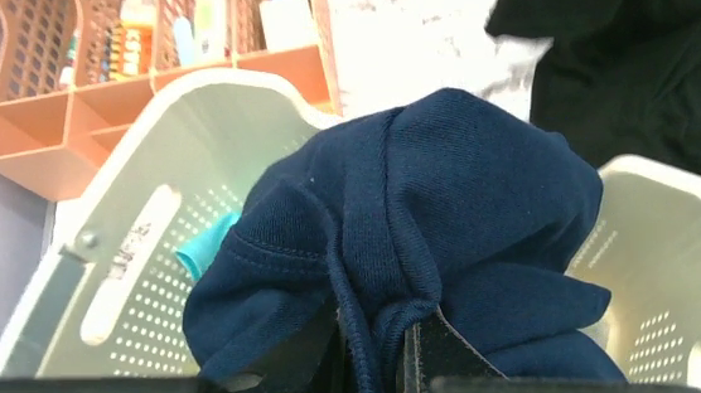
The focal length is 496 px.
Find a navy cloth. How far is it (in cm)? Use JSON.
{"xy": [429, 195], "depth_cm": 11.6}
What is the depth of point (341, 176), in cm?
12.2
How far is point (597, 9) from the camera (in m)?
0.371
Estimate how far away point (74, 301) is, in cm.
29.3
